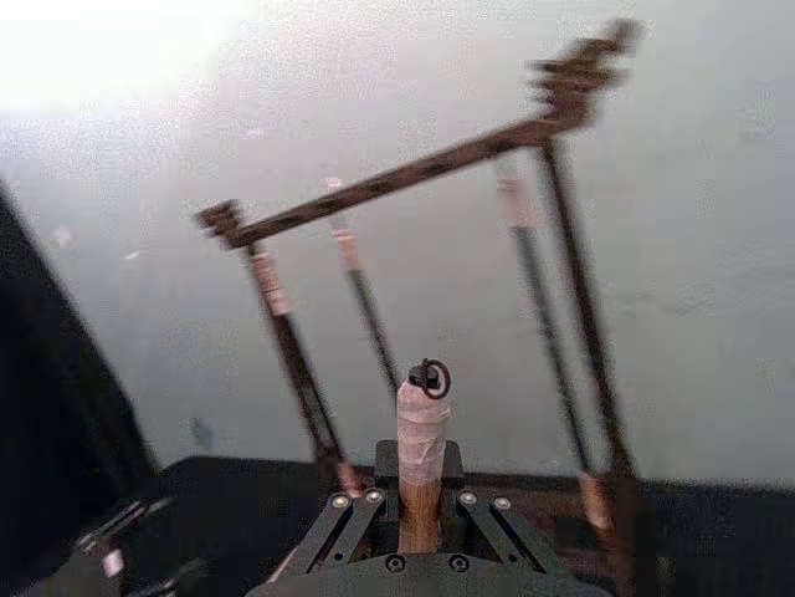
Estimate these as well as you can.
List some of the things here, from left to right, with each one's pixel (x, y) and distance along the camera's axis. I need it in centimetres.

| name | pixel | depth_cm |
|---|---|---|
| black stick | [329, 455] | 42.6 |
| black stick | [359, 282] | 33.5 |
| black stick | [522, 228] | 26.0 |
| black stick | [568, 226] | 25.6 |

